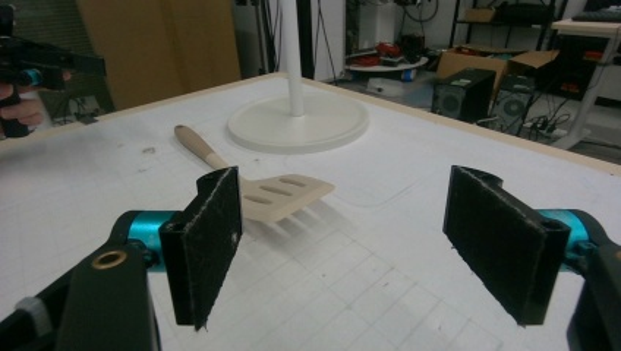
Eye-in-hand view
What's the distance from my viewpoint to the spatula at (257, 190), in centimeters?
28.9 centimeters
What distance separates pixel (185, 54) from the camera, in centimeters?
187.4 centimeters
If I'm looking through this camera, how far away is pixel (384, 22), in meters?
3.117 meters
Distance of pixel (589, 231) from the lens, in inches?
2.7 inches
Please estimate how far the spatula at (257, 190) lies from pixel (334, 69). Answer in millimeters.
2568 millimeters
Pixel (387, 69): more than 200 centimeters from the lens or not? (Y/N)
Y
